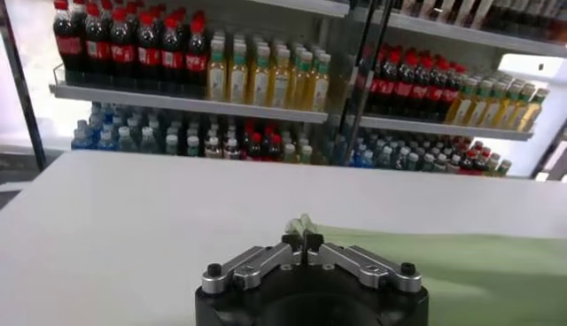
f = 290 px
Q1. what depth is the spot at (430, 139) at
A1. Depth: 143.2cm.

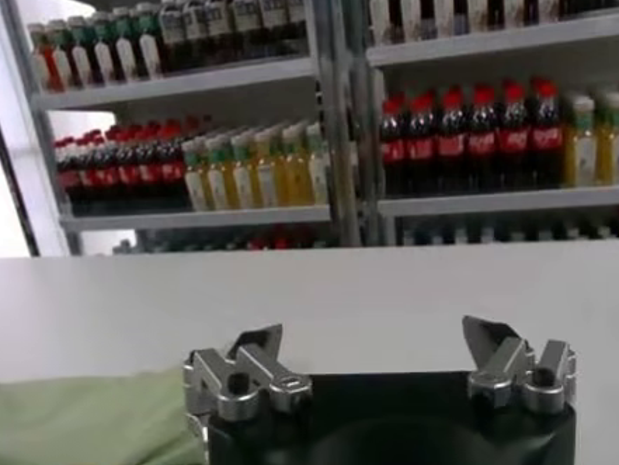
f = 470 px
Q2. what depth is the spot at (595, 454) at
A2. Depth: 25.1cm.

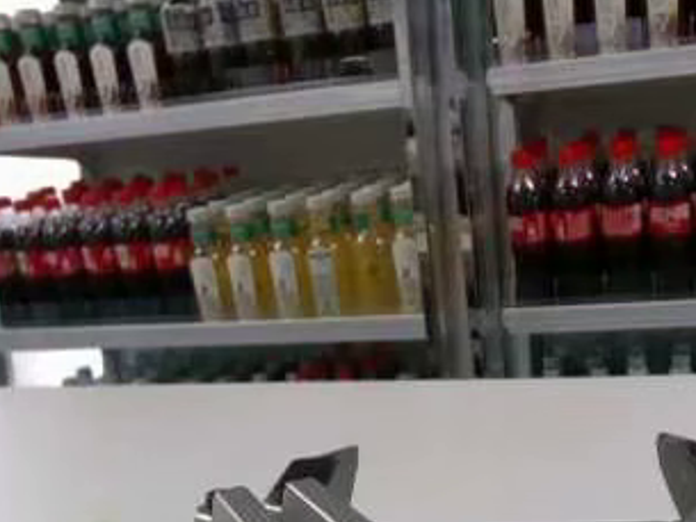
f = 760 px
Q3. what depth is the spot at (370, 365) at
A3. Depth: 135.2cm.

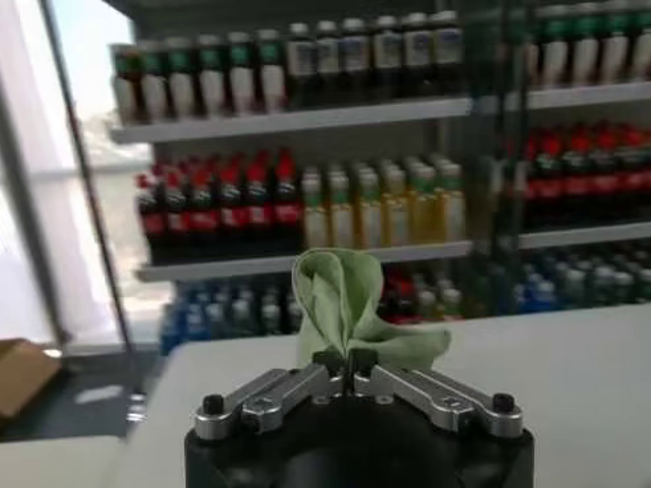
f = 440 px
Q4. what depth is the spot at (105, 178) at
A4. Depth: 167.4cm.

